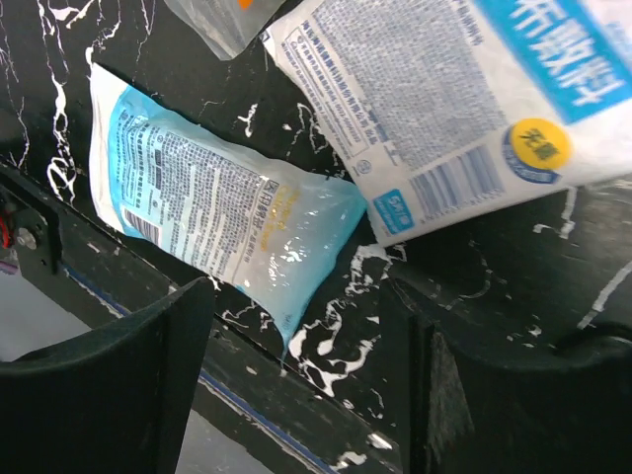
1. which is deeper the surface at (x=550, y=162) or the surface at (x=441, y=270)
The surface at (x=441, y=270)
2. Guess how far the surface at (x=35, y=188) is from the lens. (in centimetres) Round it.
29 centimeters
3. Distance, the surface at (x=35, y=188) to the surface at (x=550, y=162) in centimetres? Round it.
33 centimeters
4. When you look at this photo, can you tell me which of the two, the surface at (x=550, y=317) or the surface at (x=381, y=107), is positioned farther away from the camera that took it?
The surface at (x=550, y=317)
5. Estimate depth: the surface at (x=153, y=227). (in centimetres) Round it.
21 centimeters
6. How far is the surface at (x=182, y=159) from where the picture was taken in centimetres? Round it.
18 centimeters
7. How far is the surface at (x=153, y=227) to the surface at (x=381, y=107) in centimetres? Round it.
14 centimeters
